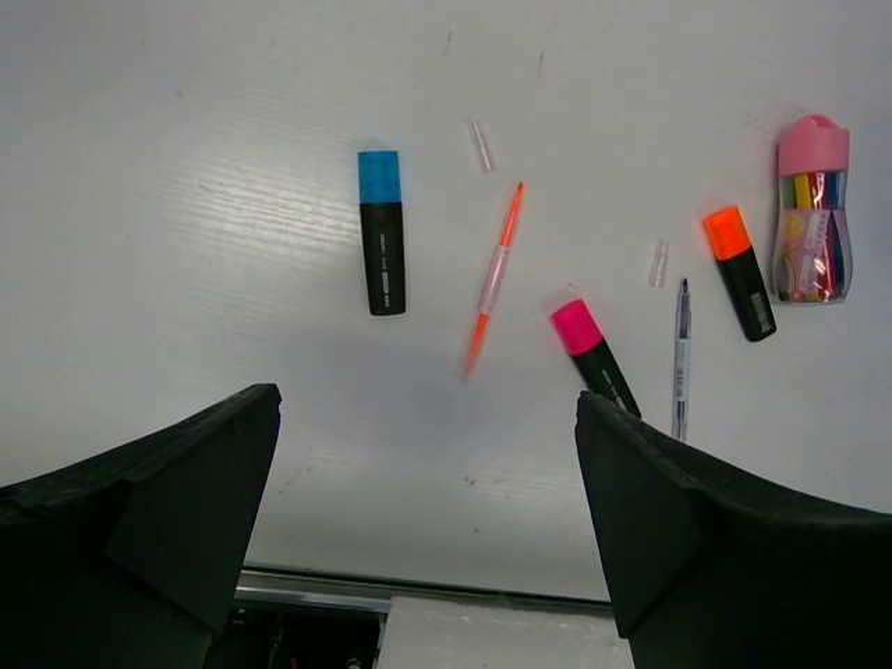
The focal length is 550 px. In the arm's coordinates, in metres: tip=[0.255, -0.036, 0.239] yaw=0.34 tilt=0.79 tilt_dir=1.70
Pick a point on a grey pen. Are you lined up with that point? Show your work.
Grey pen: pixel (683, 312)
Spot straight below the gripper: (371, 327)
Gap right in the image ≈ 0.234 m
Gap up in the image ≈ 0.008 m
Image right, in the arm's axes = (cos(yaw), sin(yaw)) = (cos(0.34), sin(0.34)) = (0.943, 0.333)
Image up, in the arm's axes = (-sin(yaw), cos(yaw)) = (-0.333, 0.943)
Move = gap right × image right + gap up × image up = 0.234 × (0.943, 0.333) + 0.008 × (-0.333, 0.943) = (0.218, 0.085) m
New position = tip + move = (0.255, -0.036) + (0.218, 0.085) = (0.473, 0.049) m
Length of the move = √(0.218² + 0.085²) = 0.234 m
Lined up (within 0.02 m)? 0.234 ≥ 0.02, so no
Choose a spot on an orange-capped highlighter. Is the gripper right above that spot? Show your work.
Orange-capped highlighter: pixel (735, 257)
Spot straight below the gripper: (371, 327)
Gap right in the image ≈ 0.263 m
Gap up in the image ≈ 0.050 m
Image right, in the arm's axes = (cos(yaw), sin(yaw)) = (cos(0.34), sin(0.34)) = (0.943, 0.333)
Image up, in the arm's axes = (-sin(yaw), cos(yaw)) = (-0.333, 0.943)
Move = gap right × image right + gap up × image up = 0.263 × (0.943, 0.333) + 0.050 × (-0.333, 0.943) = (0.231, 0.135) m
New position = tip + move = (0.255, -0.036) + (0.231, 0.135) = (0.486, 0.099) m
Length of the move = √(0.231² + 0.135²) = 0.268 m
Lined up (within 0.02 m)? 0.268 ≥ 0.02, so no
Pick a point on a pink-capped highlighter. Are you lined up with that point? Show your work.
Pink-capped highlighter: pixel (583, 340)
Spot straight below the gripper: (371, 327)
Gap right in the image ≈ 0.147 m
Gap up in the image ≈ -0.010 m
Image right, in the arm's axes = (cos(yaw), sin(yaw)) = (cos(0.34), sin(0.34)) = (0.943, 0.333)
Image up, in the arm's axes = (-sin(yaw), cos(yaw)) = (-0.333, 0.943)
Move = gap right × image right + gap up × image up = 0.147 × (0.943, 0.333) + (-0.010) × (-0.333, 0.943) = (0.142, 0.040) m
New position = tip + move = (0.255, -0.036) + (0.142, 0.040) = (0.397, 0.004) m
Length of the move = √(0.142² + 0.040²) = 0.148 m
Lined up (within 0.02 m)? 0.148 ≥ 0.02, so no
